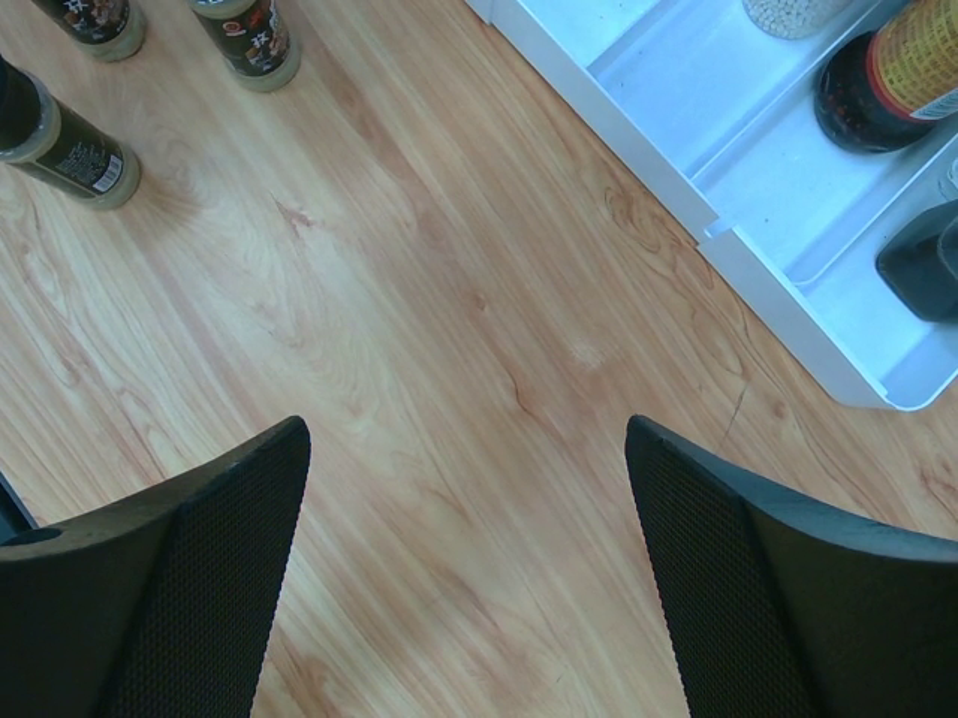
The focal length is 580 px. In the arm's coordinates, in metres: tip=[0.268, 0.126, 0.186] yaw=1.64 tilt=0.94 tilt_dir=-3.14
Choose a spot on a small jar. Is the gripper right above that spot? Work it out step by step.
Small jar: at (258, 45)
Spot straight below the gripper: (443, 416)
Offset right in the image ≈ -0.094 m
Offset up in the image ≈ 0.183 m
Image right, in the arm's axes = (cos(yaw), sin(yaw)) = (cos(1.64), sin(1.64)) = (-0.069, 0.998)
Image up, in the arm's axes = (-sin(yaw), cos(yaw)) = (-0.998, -0.069)
Move = offset right × image right + offset up × image up = -0.094 × (-0.069, 0.998) + 0.183 × (-0.998, -0.069) = (-0.176, -0.106) m
Goal = tip + move = (0.268, 0.126) + (-0.176, -0.106) = (0.092, 0.020) m
Length of the move = √((-0.176)² + (-0.106)²) = 0.205 m
Lined up (within 0.02 m)? 0.205 ≥ 0.02, so no
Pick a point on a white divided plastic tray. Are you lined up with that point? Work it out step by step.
White divided plastic tray: at (696, 97)
Spot straight below the gripper: (443, 416)
Offset right in the image ≈ 0.145 m
Offset up in the image ≈ 0.182 m
Image right, in the arm's axes = (cos(yaw), sin(yaw)) = (cos(1.64), sin(1.64)) = (-0.069, 0.998)
Image up, in the arm's axes = (-sin(yaw), cos(yaw)) = (-0.998, -0.069)
Move = offset right × image right + offset up × image up = 0.145 × (-0.069, 0.998) + 0.182 × (-0.998, -0.069) = (-0.192, 0.132) m
Goal = tip + move = (0.268, 0.126) + (-0.192, 0.132) = (0.076, 0.258) m
Length of the move = √((-0.192)² + 0.132²) = 0.233 m
Lined up (within 0.02 m)? 0.233 ≥ 0.02, so no
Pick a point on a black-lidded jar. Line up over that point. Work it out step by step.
Black-lidded jar: at (48, 141)
Spot straight below the gripper: (443, 416)
Offset right in the image ≈ -0.171 m
Offset up in the image ≈ 0.119 m
Image right, in the arm's axes = (cos(yaw), sin(yaw)) = (cos(1.64), sin(1.64)) = (-0.069, 0.998)
Image up, in the arm's axes = (-sin(yaw), cos(yaw)) = (-0.998, -0.069)
Move = offset right × image right + offset up × image up = -0.171 × (-0.069, 0.998) + 0.119 × (-0.998, -0.069) = (-0.107, -0.179) m
Goal = tip + move = (0.268, 0.126) + (-0.107, -0.179) = (0.161, -0.053) m
Length of the move = √((-0.107)² + (-0.179)²) = 0.209 m
Lined up already (within 0.02 m)? 0.209 ≥ 0.02, so no
